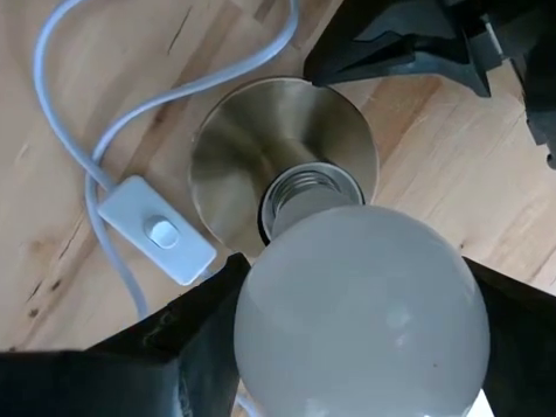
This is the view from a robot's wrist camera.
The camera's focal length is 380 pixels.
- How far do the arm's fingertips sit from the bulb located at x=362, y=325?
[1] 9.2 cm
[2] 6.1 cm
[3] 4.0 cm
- 3
